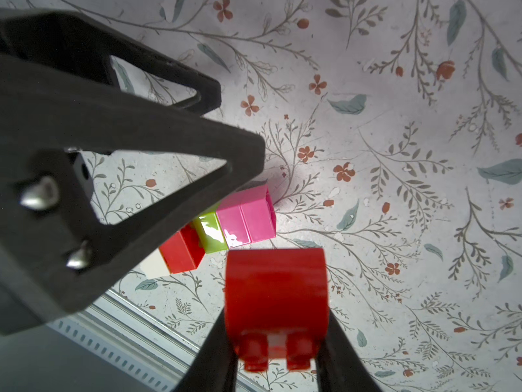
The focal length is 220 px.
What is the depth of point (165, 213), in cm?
7.3
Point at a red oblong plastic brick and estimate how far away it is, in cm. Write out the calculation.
Pixel: (275, 281)
Endpoints: (275, 249), (277, 357)
Apparent size = √((277 - 275)² + (357 - 249)²) = 108 px
Actual size ≈ 3.6 cm
Distance from the camera = focal length · actual size / apparent size = 220 · 3.6 / 108 = 7.3 cm
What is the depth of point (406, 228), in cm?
19.8
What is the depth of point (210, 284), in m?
0.249
